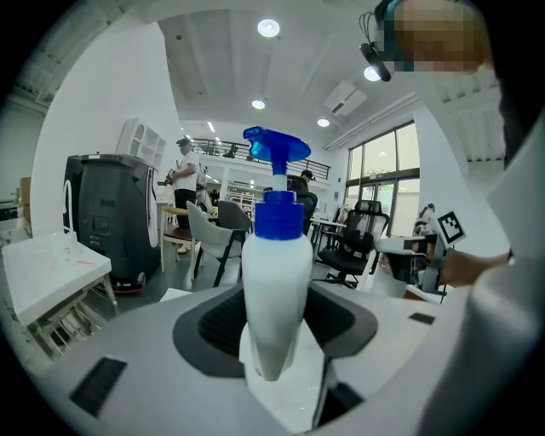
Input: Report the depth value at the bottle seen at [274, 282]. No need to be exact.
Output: Approximately 6 cm.
